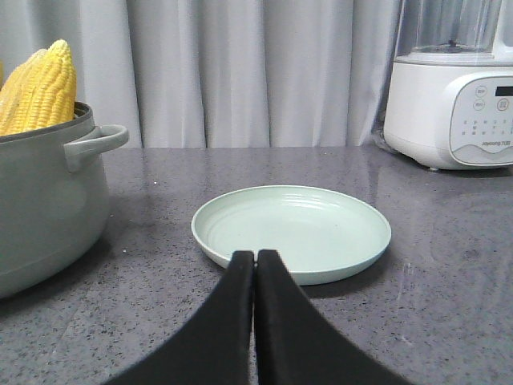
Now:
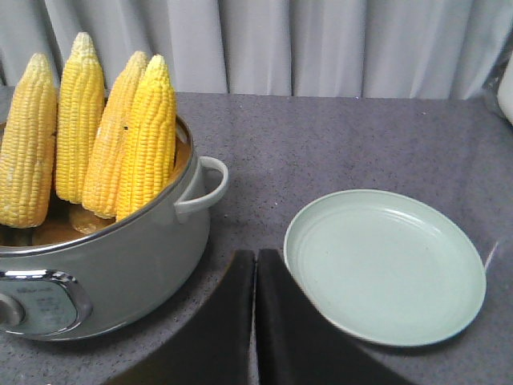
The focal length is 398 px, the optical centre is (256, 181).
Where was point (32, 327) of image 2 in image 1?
out of view
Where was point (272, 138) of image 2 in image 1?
[185, 171]
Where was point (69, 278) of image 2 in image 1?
out of view
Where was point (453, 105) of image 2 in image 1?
[349, 148]
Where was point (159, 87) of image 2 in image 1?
[60, 60]
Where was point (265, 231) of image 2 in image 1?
[174, 228]
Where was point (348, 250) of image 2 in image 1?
[259, 231]
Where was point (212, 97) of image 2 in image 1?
[125, 150]
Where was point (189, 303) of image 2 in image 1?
[79, 285]
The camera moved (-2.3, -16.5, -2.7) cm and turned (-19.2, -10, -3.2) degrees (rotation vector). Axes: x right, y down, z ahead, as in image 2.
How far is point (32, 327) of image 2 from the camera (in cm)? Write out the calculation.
Match in image 1: out of view, so can't triangulate
Estimated depth: about 32.2 cm
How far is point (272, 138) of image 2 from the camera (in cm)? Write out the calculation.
Match in image 1: (185, 171)
Lens distortion: small
With the camera's turn undone = (185, 171) rotated by (19.2, 10, 3.2) degrees = (258, 30)
Disparity in y = 30 - 138 = -108 px
Pixels from centre = 30 - 181 = -151 px
Depth = (focal length * move down - pixels from centre * move ahead) / disparity = (398 * (-16.5) - (-151) * (-2.7)) / (-108) = (-6567 - 407.7) / (-108) = -6974.7 / (-108) = 64.6 cm
